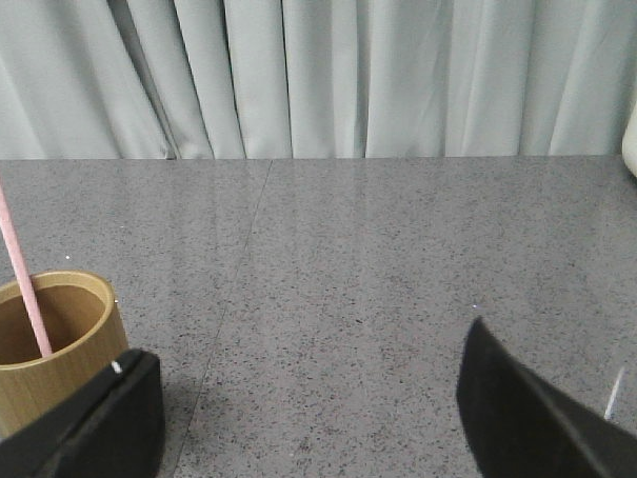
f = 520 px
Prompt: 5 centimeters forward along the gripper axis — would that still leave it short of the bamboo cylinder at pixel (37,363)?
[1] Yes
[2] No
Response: 1

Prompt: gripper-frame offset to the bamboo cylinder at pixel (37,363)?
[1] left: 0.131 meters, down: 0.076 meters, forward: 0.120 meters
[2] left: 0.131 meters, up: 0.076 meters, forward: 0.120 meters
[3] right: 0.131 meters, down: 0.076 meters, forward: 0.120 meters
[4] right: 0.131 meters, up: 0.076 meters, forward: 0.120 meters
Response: 1

